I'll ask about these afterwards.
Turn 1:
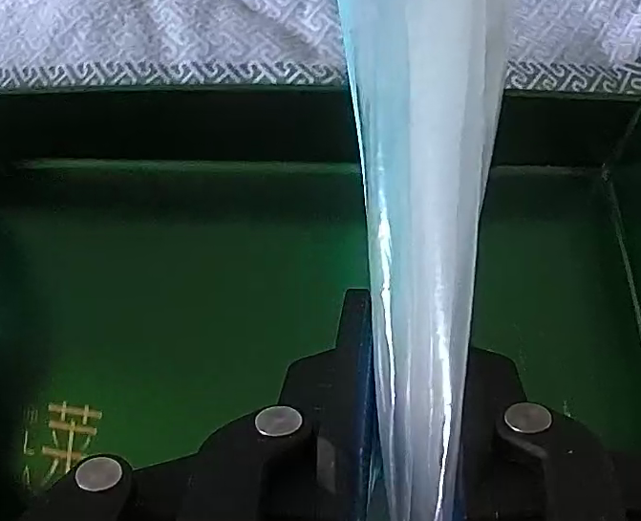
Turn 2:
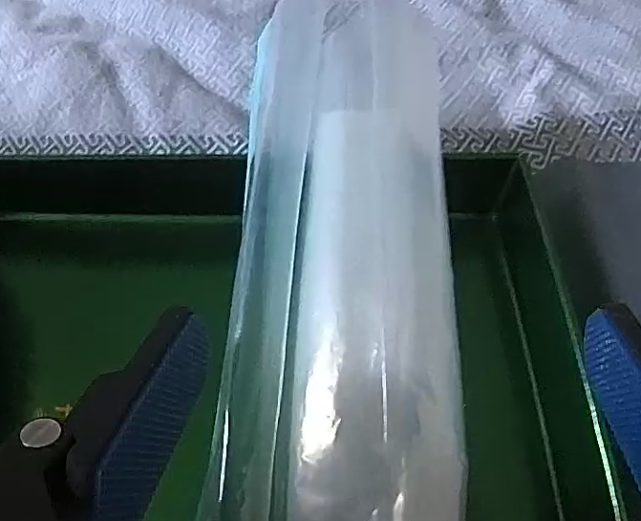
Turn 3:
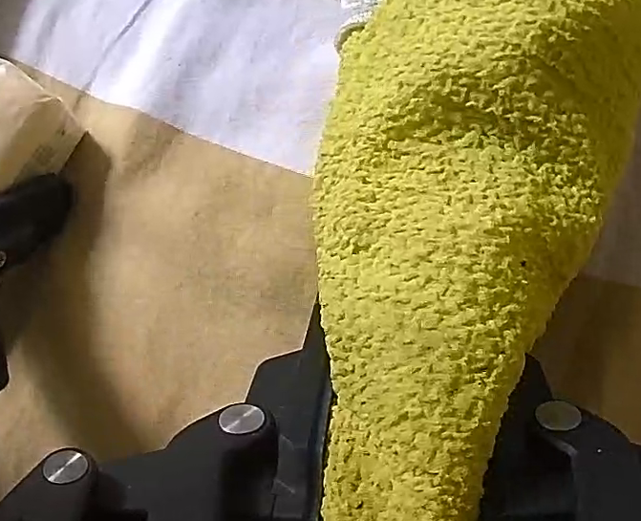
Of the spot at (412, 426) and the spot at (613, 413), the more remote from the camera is the spot at (613, 413).
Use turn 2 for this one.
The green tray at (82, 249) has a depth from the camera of 20.3cm.
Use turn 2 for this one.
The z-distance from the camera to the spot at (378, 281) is 15.4cm.
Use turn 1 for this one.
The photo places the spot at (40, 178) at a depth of 16.7cm.
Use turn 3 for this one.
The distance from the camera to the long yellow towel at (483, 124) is 8.4cm.
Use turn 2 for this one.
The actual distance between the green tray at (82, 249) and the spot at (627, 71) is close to 26.0cm.
